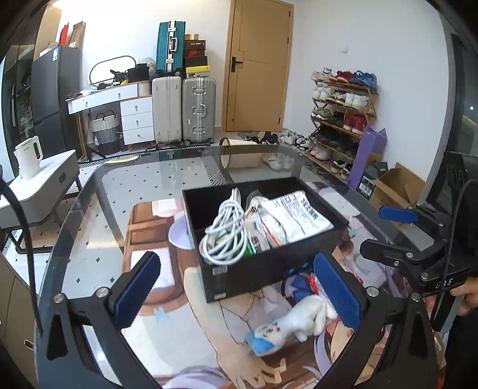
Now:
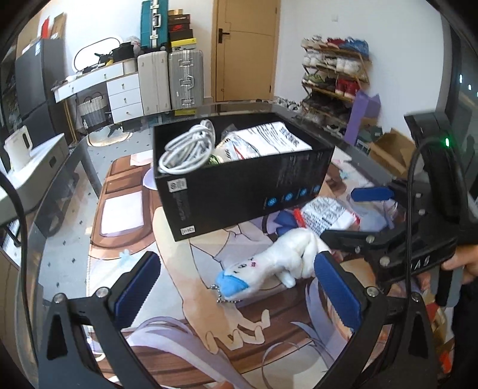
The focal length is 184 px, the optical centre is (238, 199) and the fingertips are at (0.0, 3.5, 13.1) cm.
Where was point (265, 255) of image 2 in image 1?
[286, 320]
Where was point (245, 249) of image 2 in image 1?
[267, 311]
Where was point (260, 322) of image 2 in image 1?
[278, 367]
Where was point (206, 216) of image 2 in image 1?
[237, 285]
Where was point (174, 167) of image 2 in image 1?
[217, 255]
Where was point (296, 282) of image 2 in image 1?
[308, 337]
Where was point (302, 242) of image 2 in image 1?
[315, 310]
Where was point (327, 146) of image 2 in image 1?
[343, 222]
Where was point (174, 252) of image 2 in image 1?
[206, 313]
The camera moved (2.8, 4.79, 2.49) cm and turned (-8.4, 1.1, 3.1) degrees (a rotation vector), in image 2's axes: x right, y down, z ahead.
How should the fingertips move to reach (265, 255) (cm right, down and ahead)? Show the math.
Match in image 1: (286, 320)
Lens distortion: too large to triangulate
Depth ≈ 13.0 cm
Right of the camera ≈ 2.0 cm
Down from the camera ≈ 4.1 cm
Offset = (right, down, depth) − fingertips = (2.0, 4.1, 13.0) − (0.0, 3.5, 13.1) = (2.0, 0.6, -0.1) cm
Would the fingertips close on that exact spot? maybe
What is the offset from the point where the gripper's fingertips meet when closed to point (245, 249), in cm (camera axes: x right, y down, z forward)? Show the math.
Match in image 1: (267, 311)
Lens distortion: too large to triangulate
Depth ≈ 16.4 cm
Right of the camera ≈ 0.7 cm
Down from the camera ≈ 4.6 cm
Offset = (right, down, depth) − fingertips = (0.7, 4.6, 16.4) − (0.0, 3.5, 13.1) = (0.7, 1.1, 3.3) cm
Would the fingertips close on that exact spot? no
